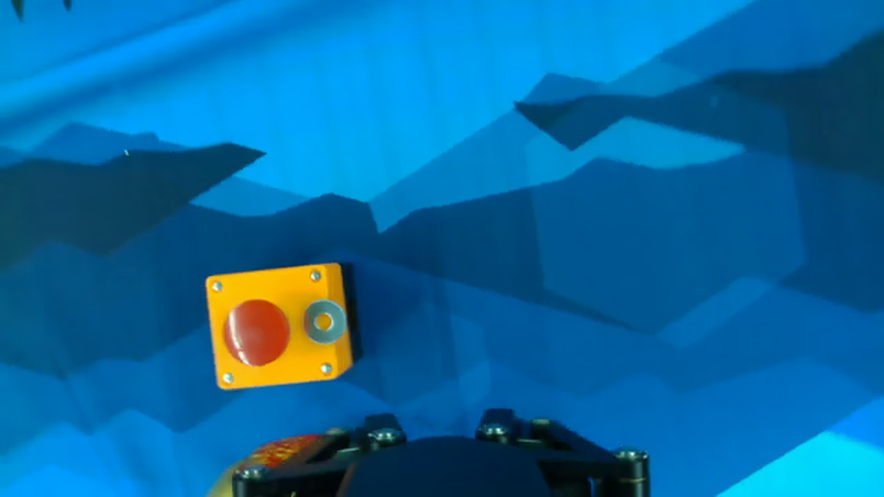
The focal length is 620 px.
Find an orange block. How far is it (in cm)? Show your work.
Position in the image: (278, 308)
Opposite edges: (273, 269), (286, 383)
Size in the image = √((286 - 273)² + (383 - 269)²) = 115 px
Real size ≈ 7.3 cm
Depth = focal length × real size / size in the image = 620 × 7.3 / 115 = 39.4 cm
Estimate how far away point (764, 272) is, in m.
0.395
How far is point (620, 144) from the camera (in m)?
0.410
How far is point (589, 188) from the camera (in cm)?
41.6
